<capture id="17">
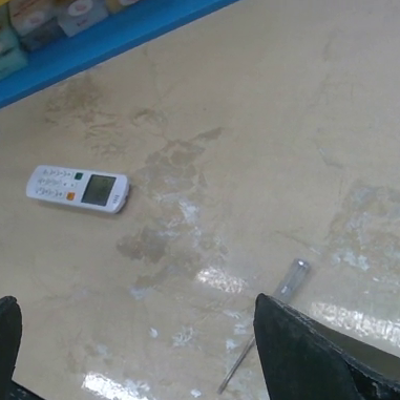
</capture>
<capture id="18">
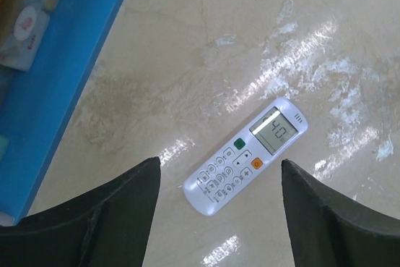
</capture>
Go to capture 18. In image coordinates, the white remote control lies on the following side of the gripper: right.
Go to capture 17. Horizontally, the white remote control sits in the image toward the left.
